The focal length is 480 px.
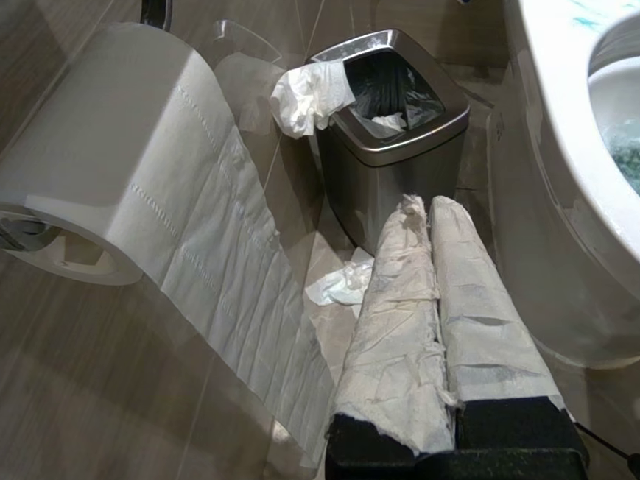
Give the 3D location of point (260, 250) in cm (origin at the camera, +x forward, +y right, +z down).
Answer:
(32.3, -3.8, 0.7)

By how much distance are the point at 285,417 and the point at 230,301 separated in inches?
7.68

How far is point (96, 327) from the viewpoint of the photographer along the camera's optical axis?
324 mm

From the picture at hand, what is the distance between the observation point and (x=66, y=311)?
296 millimetres

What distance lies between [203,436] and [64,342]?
0.795 feet

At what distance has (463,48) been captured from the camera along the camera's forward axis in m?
1.08

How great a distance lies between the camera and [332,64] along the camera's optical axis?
2.108 ft

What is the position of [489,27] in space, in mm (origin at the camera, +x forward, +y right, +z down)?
(1028, 379, -477)

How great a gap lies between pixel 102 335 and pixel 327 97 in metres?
0.42

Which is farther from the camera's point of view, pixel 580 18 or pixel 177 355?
pixel 580 18

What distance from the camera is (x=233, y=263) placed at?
0.28m

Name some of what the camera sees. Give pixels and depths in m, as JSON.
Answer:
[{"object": "toilet paper roll", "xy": [108, 156], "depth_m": 0.192}]

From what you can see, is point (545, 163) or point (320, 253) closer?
point (545, 163)

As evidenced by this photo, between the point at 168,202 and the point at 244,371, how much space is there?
0.15 m

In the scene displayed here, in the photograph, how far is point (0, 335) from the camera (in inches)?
10.08

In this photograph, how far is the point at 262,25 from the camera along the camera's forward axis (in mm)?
561

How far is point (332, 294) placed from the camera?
32.85 inches

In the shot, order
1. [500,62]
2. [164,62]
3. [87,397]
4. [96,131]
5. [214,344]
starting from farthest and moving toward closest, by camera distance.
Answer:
[500,62], [87,397], [214,344], [164,62], [96,131]
